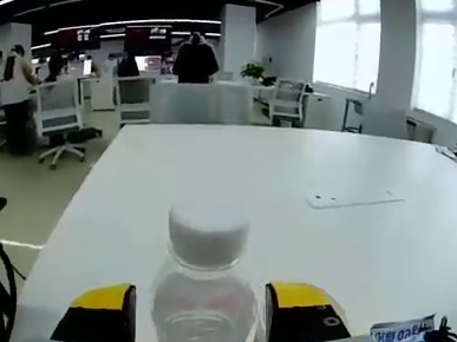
the wide white cap real width (centimetres): 3
